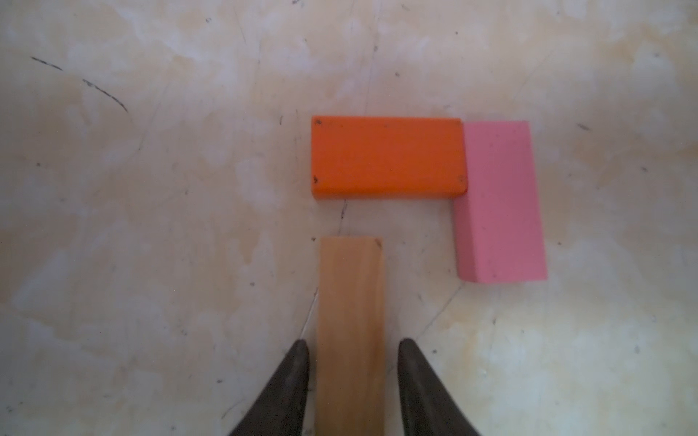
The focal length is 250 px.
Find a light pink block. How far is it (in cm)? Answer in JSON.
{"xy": [498, 229], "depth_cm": 9.4}
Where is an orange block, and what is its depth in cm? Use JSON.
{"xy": [376, 156], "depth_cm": 9.4}
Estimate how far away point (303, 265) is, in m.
0.103
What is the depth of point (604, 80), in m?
0.122
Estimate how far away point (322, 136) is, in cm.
9.4
